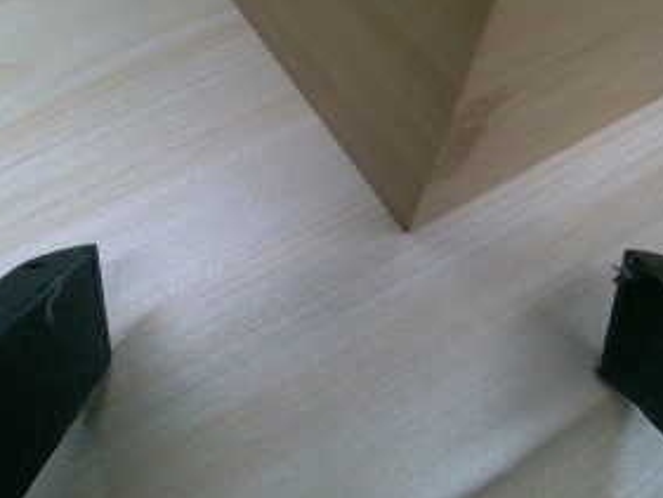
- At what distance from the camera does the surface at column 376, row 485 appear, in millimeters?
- I'd estimate 88 millimeters.
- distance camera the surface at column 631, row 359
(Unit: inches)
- It's roughly 3.2 inches from the lens.
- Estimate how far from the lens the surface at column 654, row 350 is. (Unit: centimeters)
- It's roughly 7.8 centimeters from the lens.
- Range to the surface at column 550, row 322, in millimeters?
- Maybe 102 millimeters.
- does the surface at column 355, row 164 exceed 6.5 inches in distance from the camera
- No
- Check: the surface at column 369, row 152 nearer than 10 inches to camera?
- Yes
